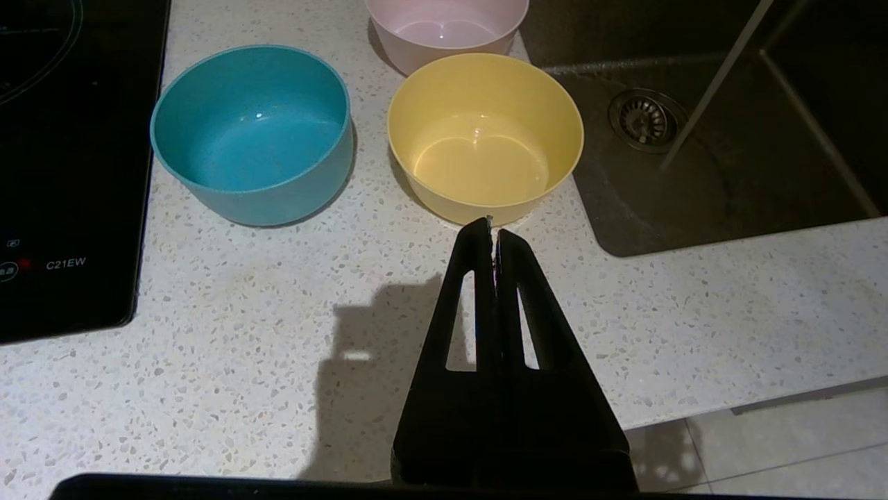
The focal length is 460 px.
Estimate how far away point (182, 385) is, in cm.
25.9
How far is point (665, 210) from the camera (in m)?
0.329
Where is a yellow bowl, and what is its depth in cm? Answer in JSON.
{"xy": [485, 135], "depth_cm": 33.8}
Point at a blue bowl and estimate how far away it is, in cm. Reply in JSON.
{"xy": [254, 132], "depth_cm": 32.7}
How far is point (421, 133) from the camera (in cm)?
33.2
